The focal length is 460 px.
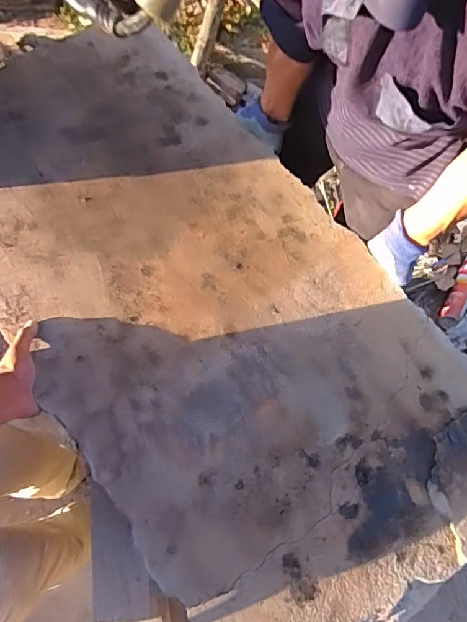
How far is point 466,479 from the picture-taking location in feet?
2.217

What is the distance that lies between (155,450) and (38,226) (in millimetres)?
461

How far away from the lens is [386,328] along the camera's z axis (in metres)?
0.790

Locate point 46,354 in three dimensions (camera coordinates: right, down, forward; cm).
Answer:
(-29.6, 7.5, 75.4)

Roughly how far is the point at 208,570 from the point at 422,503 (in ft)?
1.105

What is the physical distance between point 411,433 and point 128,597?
20.45 inches

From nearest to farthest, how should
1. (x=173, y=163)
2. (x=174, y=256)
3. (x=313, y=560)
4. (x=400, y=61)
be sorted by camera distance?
(x=400, y=61), (x=313, y=560), (x=174, y=256), (x=173, y=163)

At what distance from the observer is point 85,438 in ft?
2.300

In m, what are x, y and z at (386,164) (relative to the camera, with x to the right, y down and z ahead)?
(0.243, -0.225, 0.752)

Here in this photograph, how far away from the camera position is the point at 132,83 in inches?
40.57

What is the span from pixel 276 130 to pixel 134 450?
0.636m

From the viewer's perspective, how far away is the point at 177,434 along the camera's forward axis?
705mm

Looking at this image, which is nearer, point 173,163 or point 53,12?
point 173,163

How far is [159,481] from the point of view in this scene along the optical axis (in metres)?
0.672

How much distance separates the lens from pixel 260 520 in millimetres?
646

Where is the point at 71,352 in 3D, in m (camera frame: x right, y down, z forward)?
(-0.259, 0.072, 0.756)

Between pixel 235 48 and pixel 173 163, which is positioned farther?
pixel 235 48

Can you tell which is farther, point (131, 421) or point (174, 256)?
point (174, 256)

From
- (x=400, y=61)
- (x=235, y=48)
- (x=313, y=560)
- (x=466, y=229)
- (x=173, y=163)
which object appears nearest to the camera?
(x=400, y=61)

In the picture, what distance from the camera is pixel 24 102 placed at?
3.297ft

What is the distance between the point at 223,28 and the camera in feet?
6.135

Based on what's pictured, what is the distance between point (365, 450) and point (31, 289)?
61.4 cm

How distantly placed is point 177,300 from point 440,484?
518 millimetres
